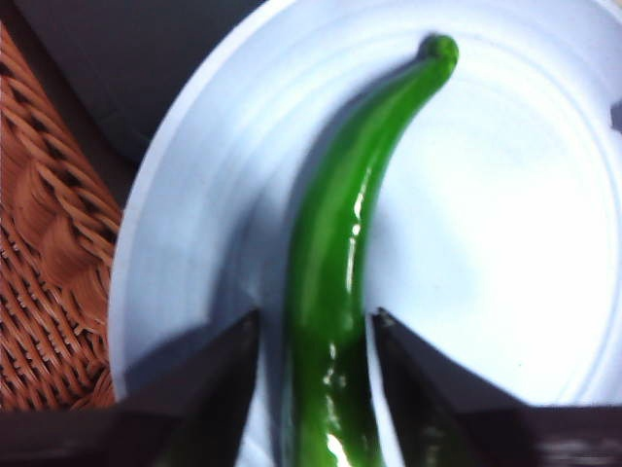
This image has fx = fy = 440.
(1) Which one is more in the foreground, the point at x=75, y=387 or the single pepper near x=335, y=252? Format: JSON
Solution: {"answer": "single pepper near x=335, y=252"}
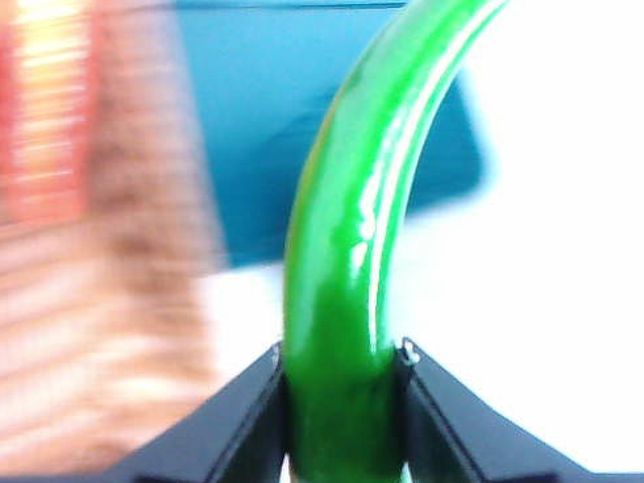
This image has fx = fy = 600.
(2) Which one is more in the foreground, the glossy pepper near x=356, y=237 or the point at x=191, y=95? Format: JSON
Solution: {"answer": "glossy pepper near x=356, y=237"}
